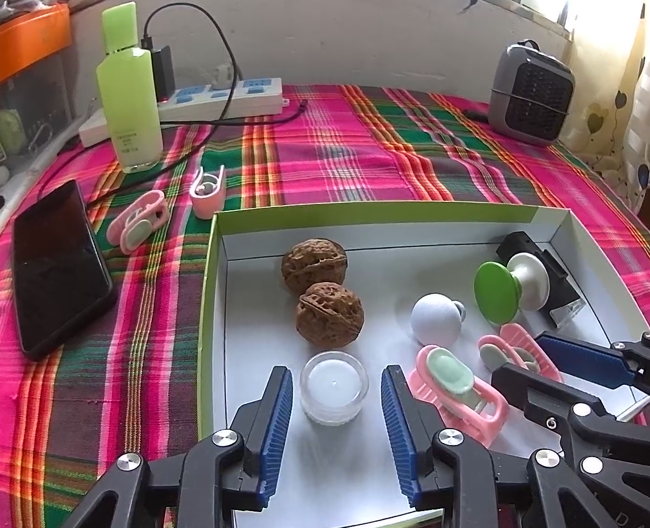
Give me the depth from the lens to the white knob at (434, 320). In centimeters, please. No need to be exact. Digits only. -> 14
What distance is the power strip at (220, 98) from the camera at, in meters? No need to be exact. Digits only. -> 0.31
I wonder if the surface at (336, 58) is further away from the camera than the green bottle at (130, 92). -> Yes
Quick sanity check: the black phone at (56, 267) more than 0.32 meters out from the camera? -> No
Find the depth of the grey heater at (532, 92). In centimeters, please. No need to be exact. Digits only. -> 31
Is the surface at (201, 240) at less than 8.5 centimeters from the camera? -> No
